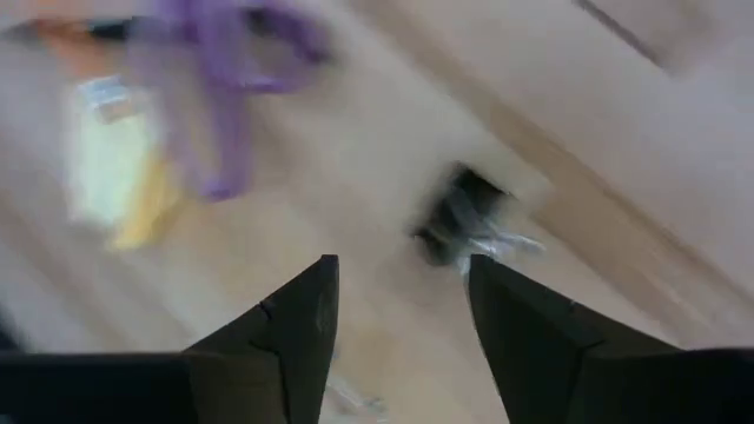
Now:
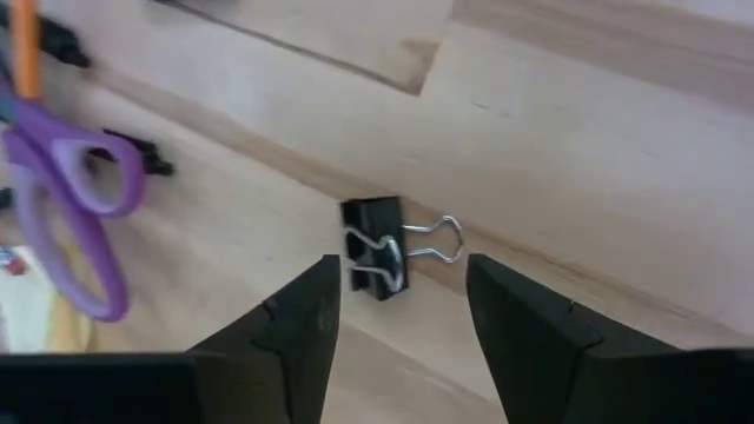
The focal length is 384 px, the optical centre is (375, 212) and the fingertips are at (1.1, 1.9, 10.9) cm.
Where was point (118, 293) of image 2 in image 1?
[233, 177]
